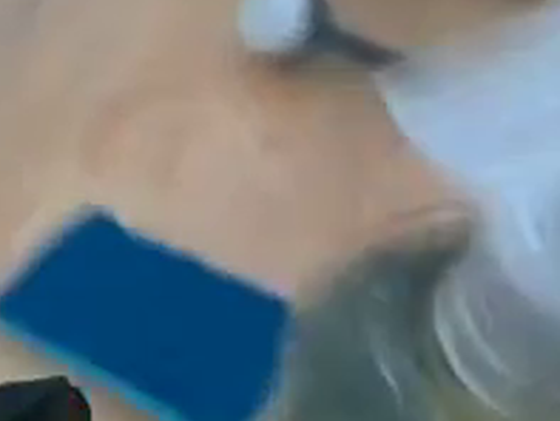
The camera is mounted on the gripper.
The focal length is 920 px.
| the surface at (407, 9) observed depth (cm) | 51.0 |
| camera-to-surface at (325, 385) distance (cm) | 11.3 |
| the surface at (294, 285) → the surface at (143, 44) length (cm) | 16.6 |
| distance camera to the surface at (27, 342) (cm) | 33.4 |
